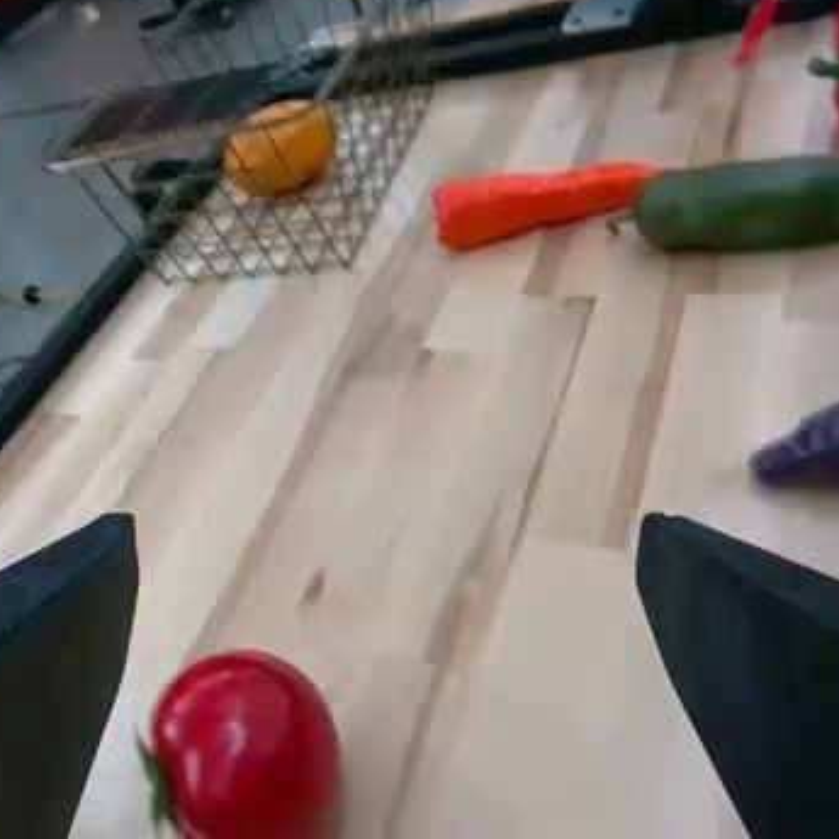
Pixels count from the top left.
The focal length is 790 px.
A robot ignoring depth compares the image sizes of the red tomato-like fruit at pixel x=241, y=757 and the green cucumber at pixel x=796, y=203. Would it overestimate or underestimate the true size of the green cucumber at pixel x=796, y=203 relative to the red tomato-like fruit at pixel x=241, y=757? underestimate
If the camera's view of one object were obstructed by the other after lining them up, which would be getting obstructed, the green cucumber at pixel x=796, y=203 or the red tomato-like fruit at pixel x=241, y=757? the green cucumber
After mirroring the image horizontally, which of the two has the larger x coordinate, the red tomato-like fruit at pixel x=241, y=757 or the green cucumber at pixel x=796, y=203? the red tomato-like fruit
Which direction, left or right, must x grow across the image so that the red tomato-like fruit at pixel x=241, y=757 gets a larger x than the green cucumber at pixel x=796, y=203? left
